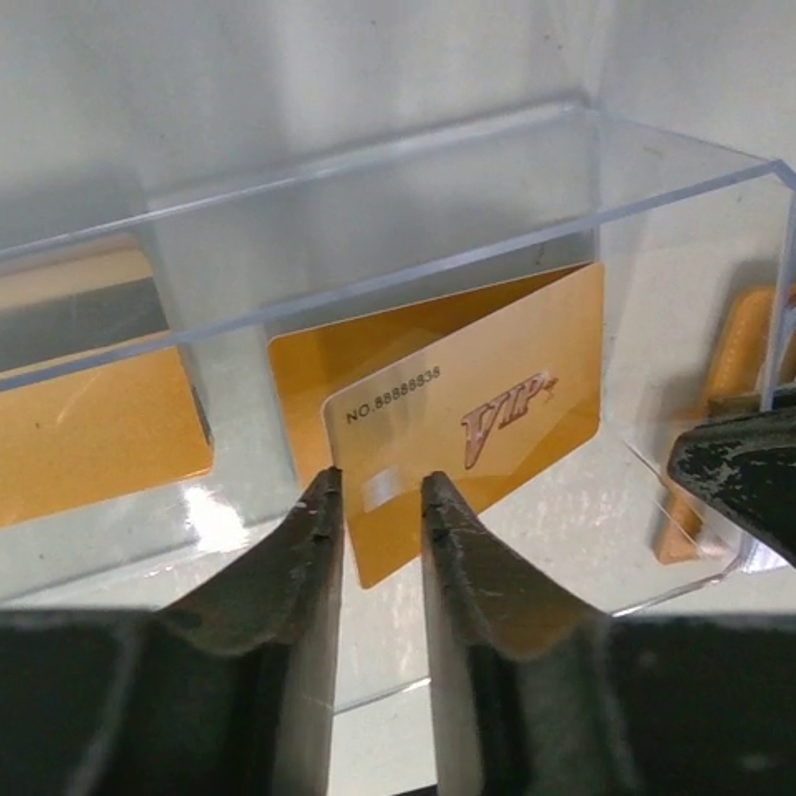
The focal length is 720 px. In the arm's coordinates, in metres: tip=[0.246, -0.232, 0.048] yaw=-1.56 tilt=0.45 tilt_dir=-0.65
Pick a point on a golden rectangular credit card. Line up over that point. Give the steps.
Golden rectangular credit card: at (480, 407)
Where the gripper would land: (380, 475)
Gap right in the image: about 0.027 m
Gap up in the image: about 0.007 m
Image right, in the arm's axes = (cos(yaw), sin(yaw)) = (cos(-1.56), sin(-1.56)) = (0.011, -1.000)
Image up, in the arm's axes = (-sin(yaw), cos(yaw)) = (1.000, 0.011)
Move = gap right * image right + gap up * image up = 0.027 * (0.011, -1.000) + 0.007 * (1.000, 0.011) = (0.007, -0.027) m
Goal = tip + move = (0.246, -0.232) + (0.007, -0.027) = (0.253, -0.259) m
Length of the move = sqrt(0.007^2 + (-0.027)^2) = 0.028 m
Lined up already (within 0.02 m)? 0.028 >= 0.02, so no
